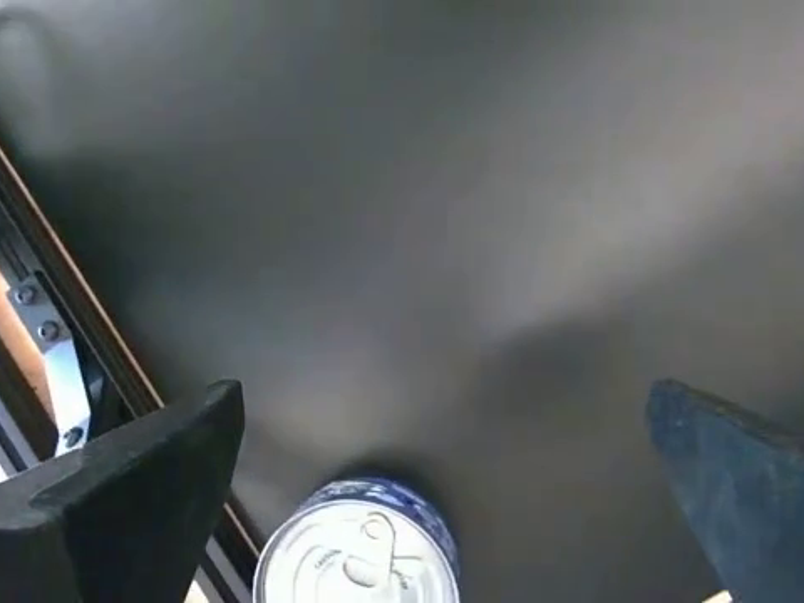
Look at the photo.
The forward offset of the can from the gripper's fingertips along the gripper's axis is 85 mm.
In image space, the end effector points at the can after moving down.
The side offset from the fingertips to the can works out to 26 mm to the left.
